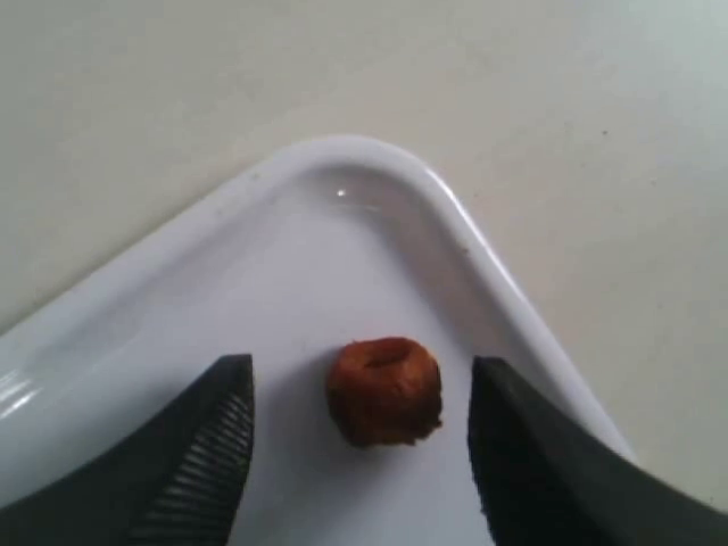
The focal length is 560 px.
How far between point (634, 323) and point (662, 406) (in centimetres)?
2.4

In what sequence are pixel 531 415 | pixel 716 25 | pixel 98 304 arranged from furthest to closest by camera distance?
1. pixel 716 25
2. pixel 98 304
3. pixel 531 415

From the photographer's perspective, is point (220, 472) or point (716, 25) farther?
point (716, 25)

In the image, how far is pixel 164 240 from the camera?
0.122m

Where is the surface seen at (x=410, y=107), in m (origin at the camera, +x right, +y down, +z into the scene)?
(0.012, -0.035, 0.138)

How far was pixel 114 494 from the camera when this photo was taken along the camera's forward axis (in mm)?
68

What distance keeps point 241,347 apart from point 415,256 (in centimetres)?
4.6

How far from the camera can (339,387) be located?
0.403 feet

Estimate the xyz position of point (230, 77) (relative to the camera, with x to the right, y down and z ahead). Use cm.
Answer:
(-3.1, -3.9, 13.1)

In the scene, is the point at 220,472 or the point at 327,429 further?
the point at 327,429

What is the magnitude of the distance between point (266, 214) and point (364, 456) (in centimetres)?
6.3

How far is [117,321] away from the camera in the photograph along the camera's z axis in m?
0.123

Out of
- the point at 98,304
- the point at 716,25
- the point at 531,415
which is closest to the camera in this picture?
the point at 531,415

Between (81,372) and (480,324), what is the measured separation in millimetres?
92

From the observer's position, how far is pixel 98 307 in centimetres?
12.1

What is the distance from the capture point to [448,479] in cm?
14.0

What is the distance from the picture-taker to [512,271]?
0.144 m

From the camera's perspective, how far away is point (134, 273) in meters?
0.121

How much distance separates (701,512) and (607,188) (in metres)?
0.098

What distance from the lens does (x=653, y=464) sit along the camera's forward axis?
0.501 ft

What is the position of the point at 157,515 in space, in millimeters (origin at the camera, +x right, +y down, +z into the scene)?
(-24, 31, 66)

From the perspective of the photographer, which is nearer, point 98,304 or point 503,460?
point 503,460

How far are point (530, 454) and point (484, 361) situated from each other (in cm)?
3.0
